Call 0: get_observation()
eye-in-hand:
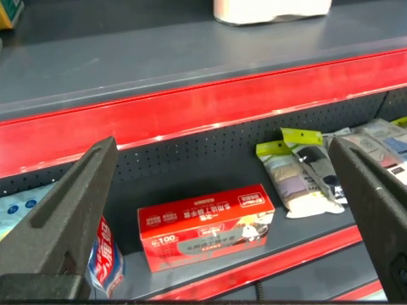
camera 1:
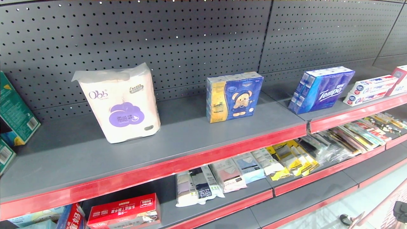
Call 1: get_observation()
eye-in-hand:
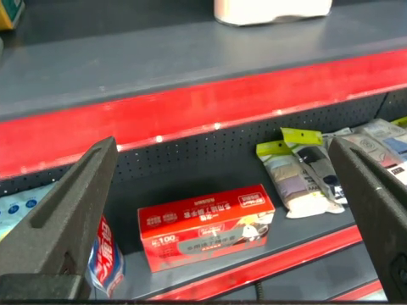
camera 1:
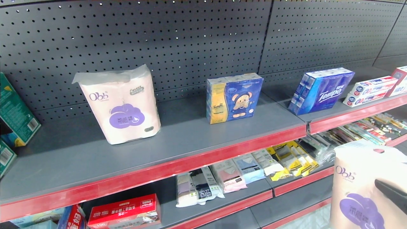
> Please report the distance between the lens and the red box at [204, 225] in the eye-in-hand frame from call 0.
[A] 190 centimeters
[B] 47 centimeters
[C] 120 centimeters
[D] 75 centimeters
[B]
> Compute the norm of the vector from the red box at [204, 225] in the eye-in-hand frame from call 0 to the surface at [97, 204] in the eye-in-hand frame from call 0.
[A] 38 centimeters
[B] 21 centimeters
[A]
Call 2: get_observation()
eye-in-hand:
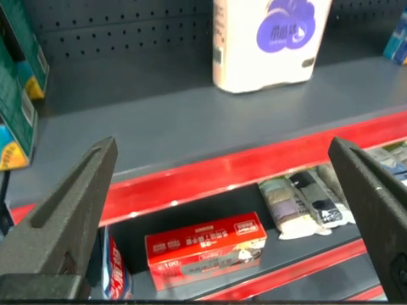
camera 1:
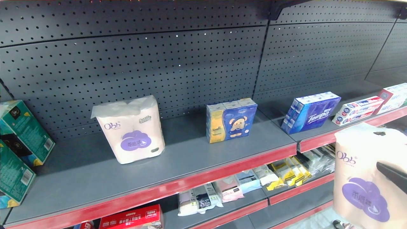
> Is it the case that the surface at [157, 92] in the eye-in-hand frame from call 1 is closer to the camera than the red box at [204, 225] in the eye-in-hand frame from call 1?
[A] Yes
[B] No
[A]
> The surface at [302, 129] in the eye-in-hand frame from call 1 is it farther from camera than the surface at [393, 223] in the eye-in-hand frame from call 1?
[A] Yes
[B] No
[A]
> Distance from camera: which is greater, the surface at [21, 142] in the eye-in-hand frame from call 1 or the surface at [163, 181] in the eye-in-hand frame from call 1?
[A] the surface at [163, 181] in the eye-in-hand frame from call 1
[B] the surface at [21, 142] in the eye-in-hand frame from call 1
[A]
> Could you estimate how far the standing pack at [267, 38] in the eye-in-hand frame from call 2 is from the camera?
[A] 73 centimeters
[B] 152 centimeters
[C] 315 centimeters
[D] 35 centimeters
[D]
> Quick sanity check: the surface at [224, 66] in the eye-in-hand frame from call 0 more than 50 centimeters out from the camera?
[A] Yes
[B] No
[B]
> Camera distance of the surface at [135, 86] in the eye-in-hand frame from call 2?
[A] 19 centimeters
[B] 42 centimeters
[B]
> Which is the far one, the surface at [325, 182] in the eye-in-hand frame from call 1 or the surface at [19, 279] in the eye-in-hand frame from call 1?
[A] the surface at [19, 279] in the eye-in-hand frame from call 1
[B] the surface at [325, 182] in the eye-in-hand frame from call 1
[B]
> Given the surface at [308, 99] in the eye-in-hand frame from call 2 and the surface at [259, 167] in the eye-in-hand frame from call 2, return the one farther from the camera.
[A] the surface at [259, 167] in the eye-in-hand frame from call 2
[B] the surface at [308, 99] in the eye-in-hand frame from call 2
[B]
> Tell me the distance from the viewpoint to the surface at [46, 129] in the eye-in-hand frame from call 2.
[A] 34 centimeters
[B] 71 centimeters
[A]
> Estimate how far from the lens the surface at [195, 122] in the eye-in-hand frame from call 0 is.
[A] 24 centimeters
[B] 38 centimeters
[A]
